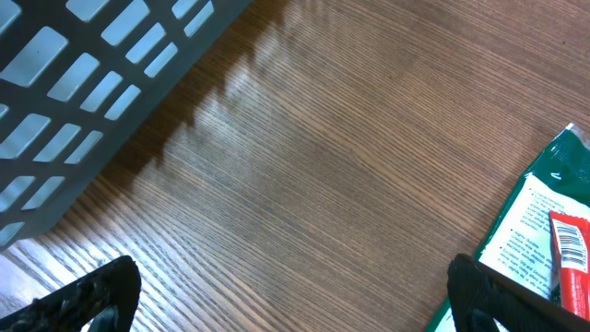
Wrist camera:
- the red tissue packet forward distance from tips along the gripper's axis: 9.3 cm
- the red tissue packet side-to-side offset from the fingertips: Right 18.6 cm
